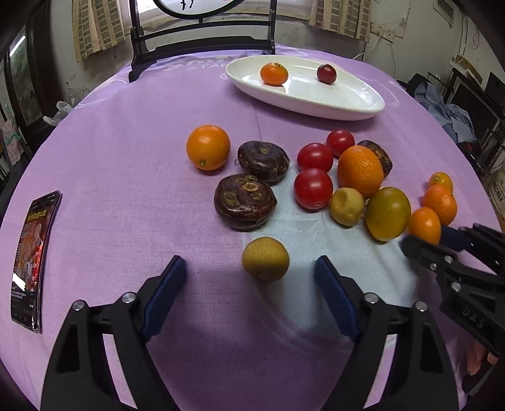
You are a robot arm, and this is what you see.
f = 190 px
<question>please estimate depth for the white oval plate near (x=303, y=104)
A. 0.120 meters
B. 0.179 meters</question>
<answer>B</answer>
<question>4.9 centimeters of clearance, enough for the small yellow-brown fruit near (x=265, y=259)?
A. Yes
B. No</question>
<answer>A</answer>
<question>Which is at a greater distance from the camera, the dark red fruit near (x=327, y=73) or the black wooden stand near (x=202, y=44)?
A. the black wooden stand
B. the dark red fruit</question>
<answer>A</answer>
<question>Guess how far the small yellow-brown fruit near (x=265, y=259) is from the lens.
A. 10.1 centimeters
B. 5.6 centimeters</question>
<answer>A</answer>
